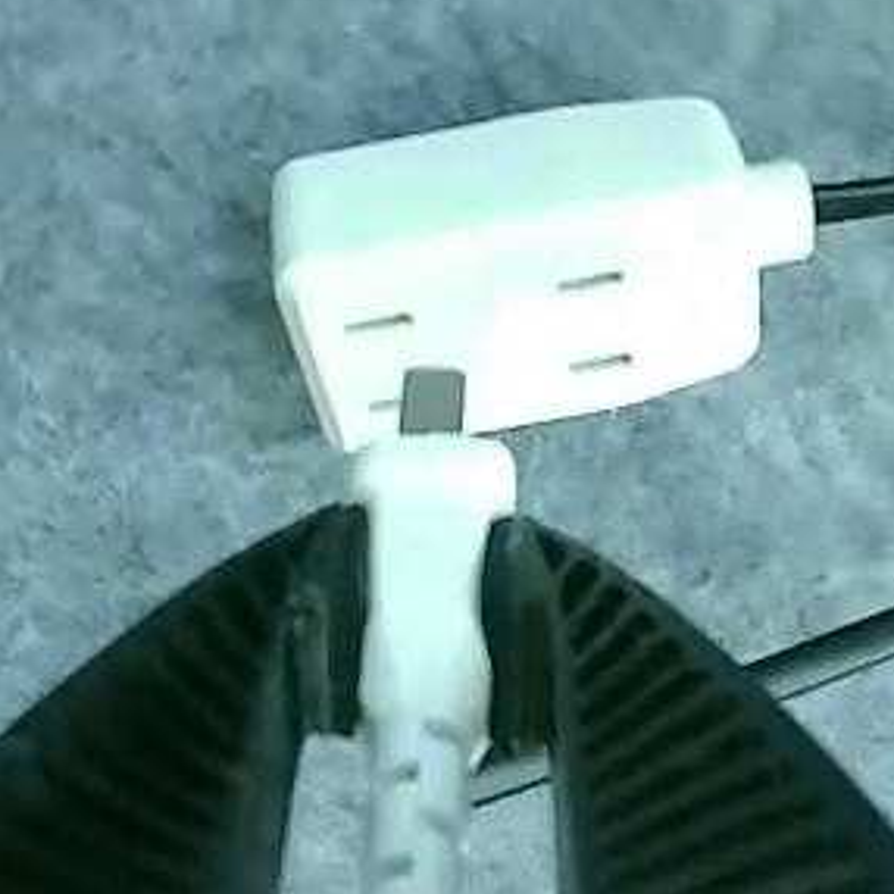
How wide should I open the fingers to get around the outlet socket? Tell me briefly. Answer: Around 3.3 centimetres across.
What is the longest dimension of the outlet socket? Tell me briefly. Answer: Around 5.6 centimetres, longest side.
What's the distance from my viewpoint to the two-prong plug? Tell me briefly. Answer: Estimated at 11.9 centimetres.
